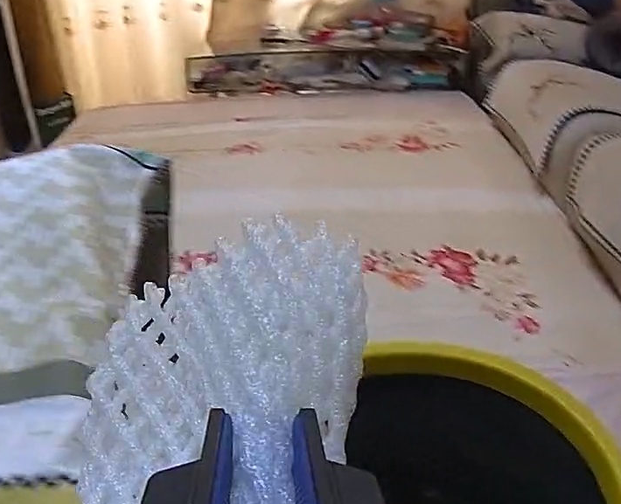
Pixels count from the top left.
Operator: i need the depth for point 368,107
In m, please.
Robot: Point 368,107 appears at a camera distance of 2.144 meters.
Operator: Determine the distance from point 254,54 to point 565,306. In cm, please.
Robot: Taking depth into account, point 254,54 and point 565,306 are 190.8 centimeters apart.
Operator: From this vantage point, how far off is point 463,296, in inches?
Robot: Point 463,296 sits 43.5 inches from the camera.
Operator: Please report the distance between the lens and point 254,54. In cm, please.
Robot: Point 254,54 lies at roughly 243.9 centimeters from the camera.
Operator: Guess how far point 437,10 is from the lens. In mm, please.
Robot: Seen from the camera, point 437,10 lies at a depth of 2483 millimeters.
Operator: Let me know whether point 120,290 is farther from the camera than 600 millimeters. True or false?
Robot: false
